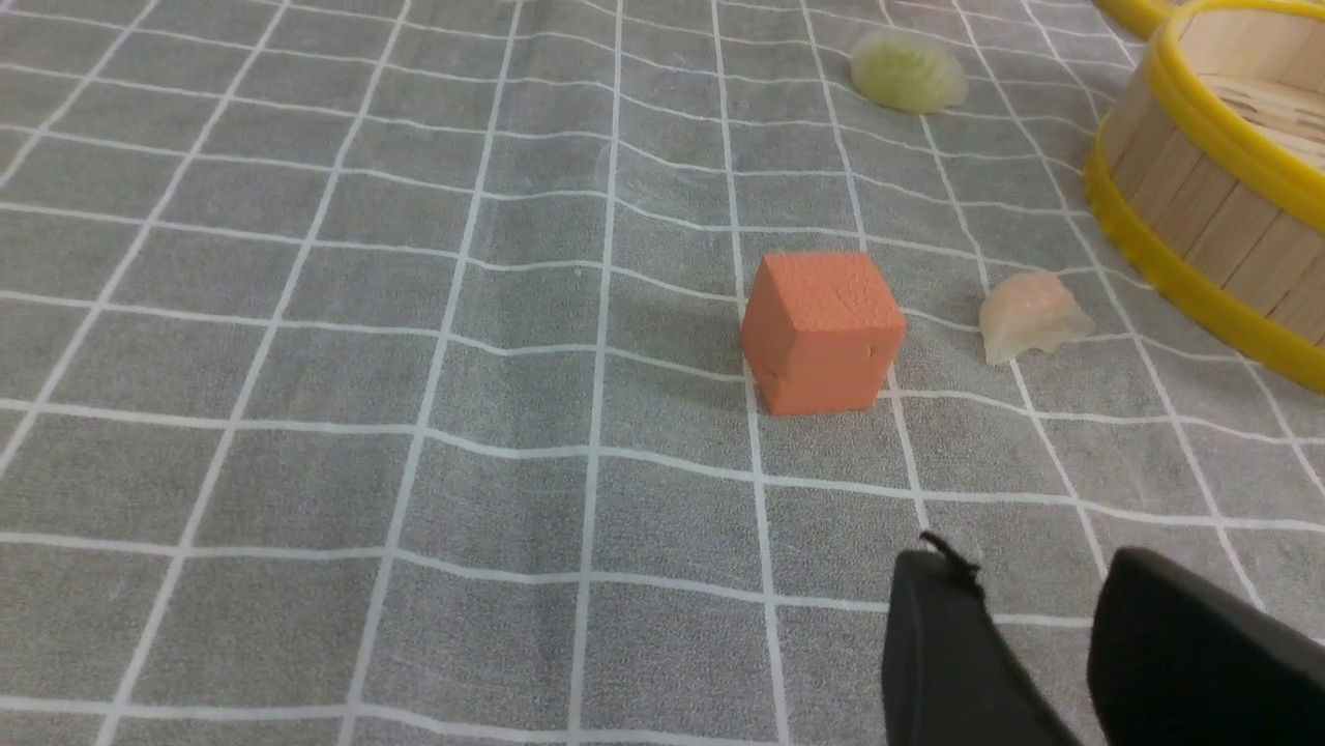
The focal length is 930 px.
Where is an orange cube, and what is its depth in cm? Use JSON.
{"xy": [825, 322], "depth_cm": 26.6}
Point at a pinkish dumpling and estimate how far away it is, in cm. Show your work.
Location: (1032, 317)
Edges: (979, 326), (1076, 302)
Size in the image = sqrt((1076 - 979)^2 + (326 - 302)^2) = 100 px
Actual size ≈ 3.6 cm
Distance = focal length * actual size / size in the image = 930 * 3.6 / 100 = 33.5 cm
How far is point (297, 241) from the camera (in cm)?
30.2
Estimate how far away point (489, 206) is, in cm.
33.1
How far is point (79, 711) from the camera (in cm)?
19.2
